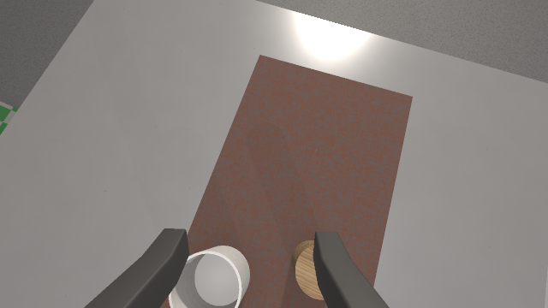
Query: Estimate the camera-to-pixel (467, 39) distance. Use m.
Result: approx. 1.207 m
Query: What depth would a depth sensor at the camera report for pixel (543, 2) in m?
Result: approx. 1.259 m
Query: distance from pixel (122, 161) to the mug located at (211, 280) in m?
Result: approx. 0.242 m
